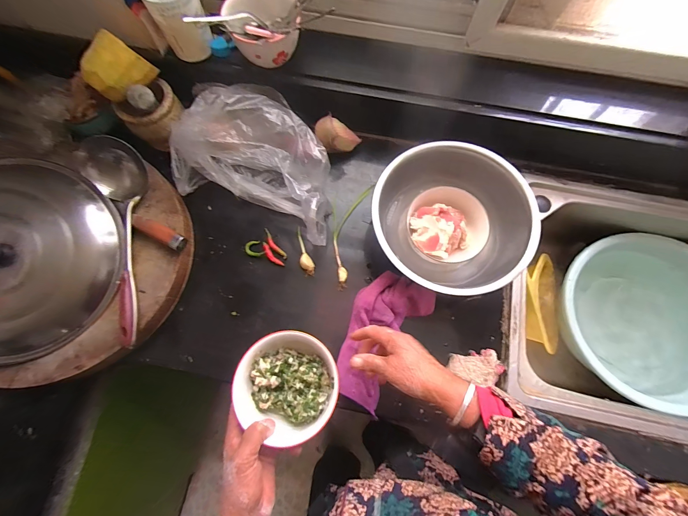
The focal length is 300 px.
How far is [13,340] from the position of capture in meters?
0.48

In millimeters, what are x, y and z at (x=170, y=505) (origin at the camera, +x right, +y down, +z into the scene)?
(-603, 859, 1031)

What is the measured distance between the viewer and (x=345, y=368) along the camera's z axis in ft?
1.62

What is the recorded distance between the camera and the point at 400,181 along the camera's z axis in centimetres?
52.7

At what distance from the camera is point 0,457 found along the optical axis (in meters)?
0.52

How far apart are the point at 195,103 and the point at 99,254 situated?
0.31m

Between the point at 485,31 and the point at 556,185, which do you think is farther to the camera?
the point at 556,185

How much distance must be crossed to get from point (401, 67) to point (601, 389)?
79.3 centimetres

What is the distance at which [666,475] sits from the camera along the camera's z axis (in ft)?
1.53

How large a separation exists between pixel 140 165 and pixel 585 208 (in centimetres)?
91.5

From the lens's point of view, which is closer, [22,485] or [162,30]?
[162,30]

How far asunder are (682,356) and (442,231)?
2.206 feet

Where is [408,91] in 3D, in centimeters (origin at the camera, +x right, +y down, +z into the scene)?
(13.1, -34.0, 60.7)

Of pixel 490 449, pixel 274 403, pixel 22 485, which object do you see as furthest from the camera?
pixel 22 485

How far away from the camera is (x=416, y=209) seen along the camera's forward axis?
529 mm

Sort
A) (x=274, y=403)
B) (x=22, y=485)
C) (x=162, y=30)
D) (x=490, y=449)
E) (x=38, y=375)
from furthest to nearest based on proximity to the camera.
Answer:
(x=22, y=485) → (x=162, y=30) → (x=38, y=375) → (x=274, y=403) → (x=490, y=449)

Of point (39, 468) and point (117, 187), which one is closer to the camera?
point (117, 187)

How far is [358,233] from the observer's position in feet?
1.90

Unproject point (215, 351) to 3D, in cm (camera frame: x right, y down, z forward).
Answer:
(-23.0, 16.7, 53.0)

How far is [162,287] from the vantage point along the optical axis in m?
0.50

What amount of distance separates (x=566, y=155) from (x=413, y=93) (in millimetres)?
361

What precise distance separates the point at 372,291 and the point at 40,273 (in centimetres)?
51.3

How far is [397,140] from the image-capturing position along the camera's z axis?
63.0cm
